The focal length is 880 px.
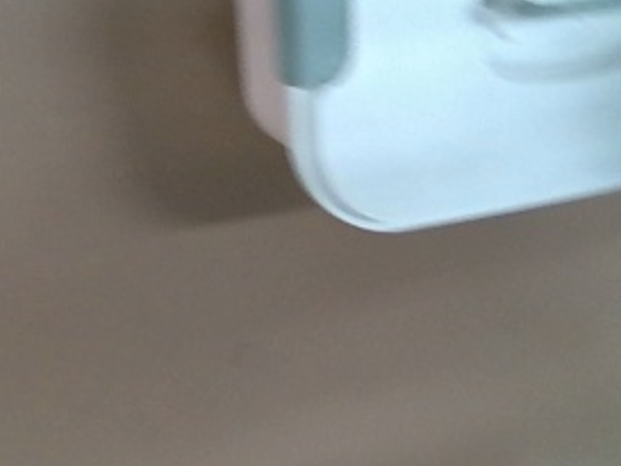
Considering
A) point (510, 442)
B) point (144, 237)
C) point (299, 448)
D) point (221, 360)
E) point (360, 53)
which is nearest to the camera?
point (360, 53)

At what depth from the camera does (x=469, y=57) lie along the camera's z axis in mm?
482

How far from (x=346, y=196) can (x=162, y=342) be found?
0.713 feet

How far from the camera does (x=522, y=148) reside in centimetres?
51.6

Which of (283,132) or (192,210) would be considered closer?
(283,132)

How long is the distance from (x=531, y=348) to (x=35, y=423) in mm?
416

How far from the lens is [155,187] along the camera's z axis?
1.928ft

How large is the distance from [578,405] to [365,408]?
0.22 m

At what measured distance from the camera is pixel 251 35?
0.55 metres

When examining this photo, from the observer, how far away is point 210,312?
63.2cm

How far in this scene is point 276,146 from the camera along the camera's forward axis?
2.025 feet

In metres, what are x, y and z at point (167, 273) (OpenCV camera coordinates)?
(-0.101, 0.029, 0.609)

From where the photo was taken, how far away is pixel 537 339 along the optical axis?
0.77 meters

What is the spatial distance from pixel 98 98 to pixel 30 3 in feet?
0.24

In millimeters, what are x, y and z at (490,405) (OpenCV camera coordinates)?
(149, 147, 771)

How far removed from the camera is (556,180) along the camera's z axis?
0.53 m

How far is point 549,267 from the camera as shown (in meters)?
0.75

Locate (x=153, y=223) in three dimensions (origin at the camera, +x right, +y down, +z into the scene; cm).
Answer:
(-10.7, -0.6, 59.4)

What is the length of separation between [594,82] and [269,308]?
26.8 cm

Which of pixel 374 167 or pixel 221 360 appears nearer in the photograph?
pixel 374 167

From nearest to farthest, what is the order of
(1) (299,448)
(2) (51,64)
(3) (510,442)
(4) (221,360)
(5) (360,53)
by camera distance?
(5) (360,53) < (2) (51,64) < (4) (221,360) < (1) (299,448) < (3) (510,442)

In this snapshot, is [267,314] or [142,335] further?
[267,314]

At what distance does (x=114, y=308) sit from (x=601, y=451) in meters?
0.49
